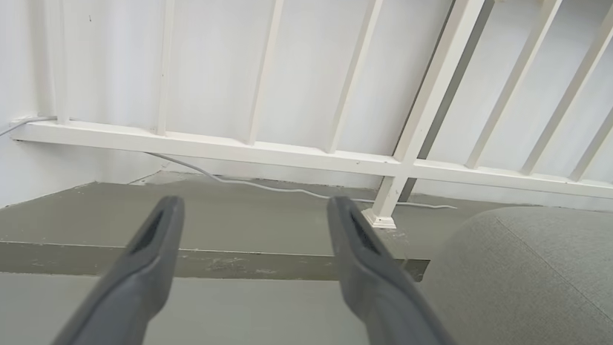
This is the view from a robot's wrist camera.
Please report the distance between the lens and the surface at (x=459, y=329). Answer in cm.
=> It's about 59.4 cm away.
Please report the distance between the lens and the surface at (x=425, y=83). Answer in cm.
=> It's about 84.8 cm away.
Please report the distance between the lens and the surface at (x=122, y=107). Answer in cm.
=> It's about 78.9 cm away.
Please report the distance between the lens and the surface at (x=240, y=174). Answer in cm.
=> It's about 101.4 cm away.
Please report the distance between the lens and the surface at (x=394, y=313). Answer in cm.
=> It's about 7.1 cm away.
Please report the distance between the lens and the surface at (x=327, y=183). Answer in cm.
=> It's about 110.9 cm away.
